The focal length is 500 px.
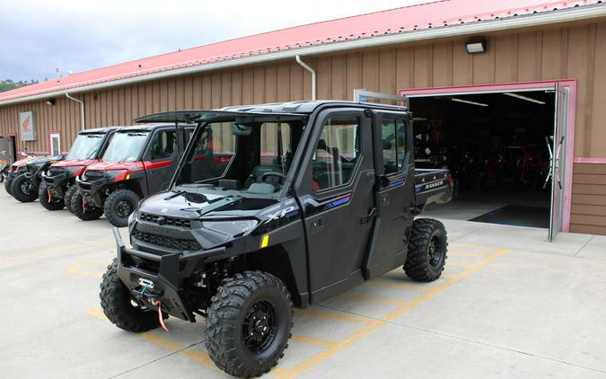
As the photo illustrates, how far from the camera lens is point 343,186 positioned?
4254 millimetres

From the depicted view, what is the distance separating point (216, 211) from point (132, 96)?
47.1ft

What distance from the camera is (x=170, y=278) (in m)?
3.42

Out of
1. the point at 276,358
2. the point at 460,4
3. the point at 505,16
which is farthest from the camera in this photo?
the point at 460,4

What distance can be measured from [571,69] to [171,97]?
10927 mm

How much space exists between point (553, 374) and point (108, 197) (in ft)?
27.2

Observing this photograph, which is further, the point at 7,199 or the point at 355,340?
the point at 7,199

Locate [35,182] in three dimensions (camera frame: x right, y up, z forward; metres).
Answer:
(-7.07, 0.18, 13.30)

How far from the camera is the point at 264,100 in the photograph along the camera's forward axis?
12.6 metres

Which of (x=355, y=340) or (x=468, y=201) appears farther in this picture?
(x=468, y=201)

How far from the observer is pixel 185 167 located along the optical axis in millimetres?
4715

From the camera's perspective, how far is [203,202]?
12.8ft

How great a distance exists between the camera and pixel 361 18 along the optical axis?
15.3m

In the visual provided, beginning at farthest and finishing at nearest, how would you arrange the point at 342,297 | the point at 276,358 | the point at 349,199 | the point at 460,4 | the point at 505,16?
the point at 460,4, the point at 505,16, the point at 342,297, the point at 349,199, the point at 276,358

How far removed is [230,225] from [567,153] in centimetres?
707

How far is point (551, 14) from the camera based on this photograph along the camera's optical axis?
311 inches

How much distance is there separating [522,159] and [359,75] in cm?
916

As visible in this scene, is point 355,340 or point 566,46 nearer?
point 355,340

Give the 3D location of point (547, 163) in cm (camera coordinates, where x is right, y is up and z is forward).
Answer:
(805, 87, 1659)

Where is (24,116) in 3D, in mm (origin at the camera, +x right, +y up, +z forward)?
(-12441, 3271, 22500)

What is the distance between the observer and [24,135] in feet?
74.1

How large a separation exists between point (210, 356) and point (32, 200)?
12.4 m

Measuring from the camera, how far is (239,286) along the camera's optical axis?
341cm
